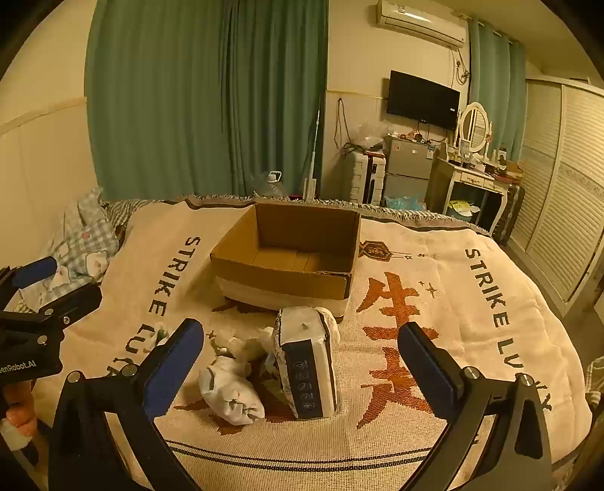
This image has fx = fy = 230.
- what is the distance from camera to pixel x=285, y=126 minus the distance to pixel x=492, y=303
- 1.60 m.
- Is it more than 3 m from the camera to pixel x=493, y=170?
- No.
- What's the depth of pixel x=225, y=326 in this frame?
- 0.37 m.
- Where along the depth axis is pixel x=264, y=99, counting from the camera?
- 1.83 m.
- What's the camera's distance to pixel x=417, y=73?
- 1.46 m.
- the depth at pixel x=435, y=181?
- 1.88 m.
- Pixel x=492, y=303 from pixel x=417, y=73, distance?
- 2.18 m.
